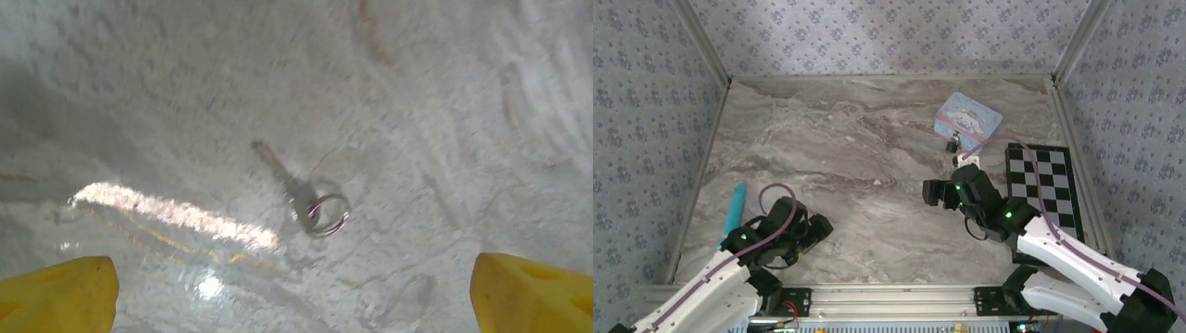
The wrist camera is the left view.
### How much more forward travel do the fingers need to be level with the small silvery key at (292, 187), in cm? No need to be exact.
~6 centimetres

